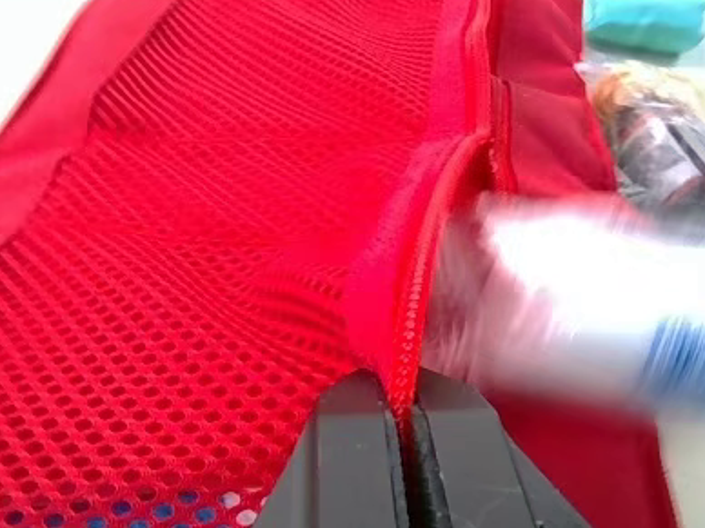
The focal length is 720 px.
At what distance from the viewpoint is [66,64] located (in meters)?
0.22

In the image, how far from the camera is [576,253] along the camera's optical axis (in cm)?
12.3

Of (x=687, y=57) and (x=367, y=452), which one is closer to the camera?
(x=367, y=452)

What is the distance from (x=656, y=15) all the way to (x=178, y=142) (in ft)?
0.64

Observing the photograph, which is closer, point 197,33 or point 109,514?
point 109,514

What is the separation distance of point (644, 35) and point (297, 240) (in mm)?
190

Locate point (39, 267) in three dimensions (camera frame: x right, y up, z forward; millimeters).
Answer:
(-63, -1, 142)

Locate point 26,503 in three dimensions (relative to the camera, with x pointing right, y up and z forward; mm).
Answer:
(-47, -35, 100)

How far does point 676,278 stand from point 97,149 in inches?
5.14

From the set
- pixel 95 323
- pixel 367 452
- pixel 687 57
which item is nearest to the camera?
pixel 367 452

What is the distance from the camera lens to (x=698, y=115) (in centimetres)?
22.4

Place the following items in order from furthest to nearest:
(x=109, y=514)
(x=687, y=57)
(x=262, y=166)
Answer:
(x=687, y=57)
(x=262, y=166)
(x=109, y=514)

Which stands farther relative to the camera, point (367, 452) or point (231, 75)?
point (231, 75)

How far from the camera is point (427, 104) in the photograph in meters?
0.19

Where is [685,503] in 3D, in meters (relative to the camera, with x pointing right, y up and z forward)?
(0.074, -0.053, 0.157)

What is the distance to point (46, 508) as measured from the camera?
3.90 inches

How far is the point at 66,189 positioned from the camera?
0.537 feet

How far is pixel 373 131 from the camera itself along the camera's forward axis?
7.03 inches

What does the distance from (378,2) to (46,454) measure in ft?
0.57

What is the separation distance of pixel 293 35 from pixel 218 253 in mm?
85

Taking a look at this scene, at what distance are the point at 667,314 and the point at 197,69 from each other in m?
0.14

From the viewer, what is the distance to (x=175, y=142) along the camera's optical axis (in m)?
0.18

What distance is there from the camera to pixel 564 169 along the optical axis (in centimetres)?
19.1
